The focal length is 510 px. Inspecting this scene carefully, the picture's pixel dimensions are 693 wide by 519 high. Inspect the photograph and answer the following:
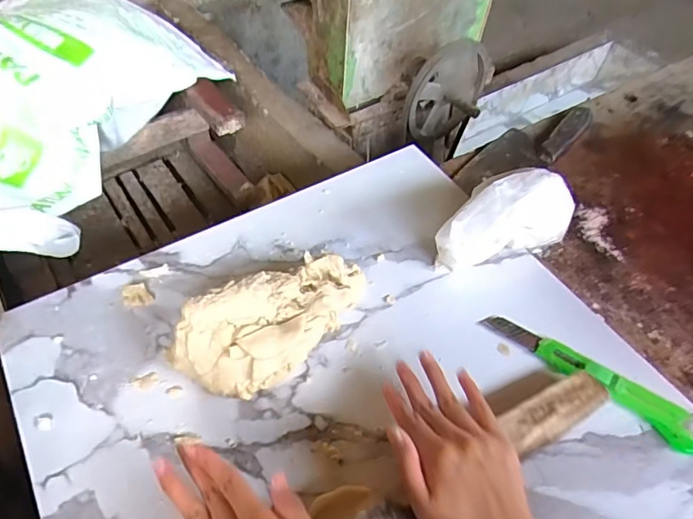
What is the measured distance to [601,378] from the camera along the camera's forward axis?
0.44m

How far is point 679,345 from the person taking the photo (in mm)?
491

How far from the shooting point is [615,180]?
0.62 metres

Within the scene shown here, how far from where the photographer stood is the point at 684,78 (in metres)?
0.79

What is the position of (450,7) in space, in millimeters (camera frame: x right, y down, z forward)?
(192, -469, 950)

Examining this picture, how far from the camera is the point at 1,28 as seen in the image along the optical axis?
2.640 feet

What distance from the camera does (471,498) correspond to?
33.7 cm

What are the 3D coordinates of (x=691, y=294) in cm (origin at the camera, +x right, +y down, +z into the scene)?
(35.7, 3.6, 53.1)

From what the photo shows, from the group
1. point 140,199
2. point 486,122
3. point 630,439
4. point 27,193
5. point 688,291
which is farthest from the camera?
point 486,122

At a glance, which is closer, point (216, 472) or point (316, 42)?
point (216, 472)

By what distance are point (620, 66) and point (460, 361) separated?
2182mm

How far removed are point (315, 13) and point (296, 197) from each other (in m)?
0.47

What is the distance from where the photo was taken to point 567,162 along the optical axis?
66.1 centimetres

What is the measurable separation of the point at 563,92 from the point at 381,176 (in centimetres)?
188.7

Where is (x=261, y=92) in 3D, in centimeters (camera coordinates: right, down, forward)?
(-18.2, -35.4, 108.2)

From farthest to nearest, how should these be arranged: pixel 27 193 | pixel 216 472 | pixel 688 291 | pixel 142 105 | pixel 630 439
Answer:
1. pixel 142 105
2. pixel 27 193
3. pixel 688 291
4. pixel 630 439
5. pixel 216 472

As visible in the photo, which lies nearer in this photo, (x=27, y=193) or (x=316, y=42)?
(x=27, y=193)

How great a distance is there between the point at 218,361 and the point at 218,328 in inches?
1.07

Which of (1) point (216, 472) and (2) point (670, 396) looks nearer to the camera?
(1) point (216, 472)

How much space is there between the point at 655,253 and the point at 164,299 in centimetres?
52.1

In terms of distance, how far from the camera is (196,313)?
411mm

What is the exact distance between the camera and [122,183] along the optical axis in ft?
3.68

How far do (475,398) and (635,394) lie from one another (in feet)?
0.51
